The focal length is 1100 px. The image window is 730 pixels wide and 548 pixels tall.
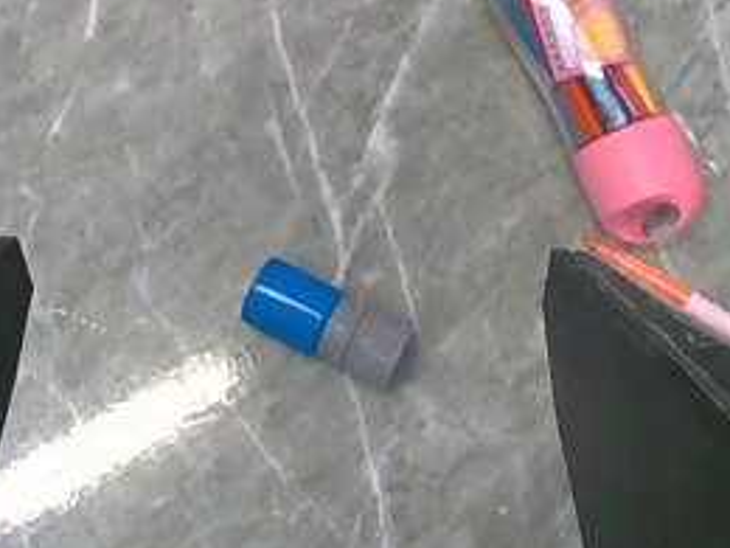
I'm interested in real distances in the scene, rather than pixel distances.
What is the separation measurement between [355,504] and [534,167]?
15.0cm

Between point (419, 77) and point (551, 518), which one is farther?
point (419, 77)

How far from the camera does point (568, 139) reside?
434 mm

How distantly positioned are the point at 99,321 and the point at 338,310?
9.5 centimetres

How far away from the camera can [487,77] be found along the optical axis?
1.498 ft

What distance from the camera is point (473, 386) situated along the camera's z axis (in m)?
0.430

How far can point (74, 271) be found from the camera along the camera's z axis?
431 mm

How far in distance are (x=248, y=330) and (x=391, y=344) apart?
0.061 metres

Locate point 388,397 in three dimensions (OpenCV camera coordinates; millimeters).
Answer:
(9, 46, 428)

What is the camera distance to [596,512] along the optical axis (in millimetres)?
126

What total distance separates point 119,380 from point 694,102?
0.260m

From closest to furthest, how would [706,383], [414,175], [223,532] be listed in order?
[706,383] → [223,532] → [414,175]

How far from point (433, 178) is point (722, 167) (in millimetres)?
119

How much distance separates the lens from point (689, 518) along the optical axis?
9.3cm

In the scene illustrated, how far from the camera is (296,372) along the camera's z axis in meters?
0.428

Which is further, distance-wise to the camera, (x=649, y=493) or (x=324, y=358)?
(x=324, y=358)

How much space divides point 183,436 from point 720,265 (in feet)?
0.724

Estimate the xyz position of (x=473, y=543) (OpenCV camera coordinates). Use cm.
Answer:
(3.9, 9.8, 41.9)

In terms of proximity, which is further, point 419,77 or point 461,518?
point 419,77

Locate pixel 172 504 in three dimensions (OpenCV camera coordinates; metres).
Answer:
(-0.071, 0.084, 0.416)

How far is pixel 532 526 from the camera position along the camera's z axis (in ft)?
1.381

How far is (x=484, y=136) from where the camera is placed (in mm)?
451

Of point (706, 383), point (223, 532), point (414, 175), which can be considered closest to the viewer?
point (706, 383)
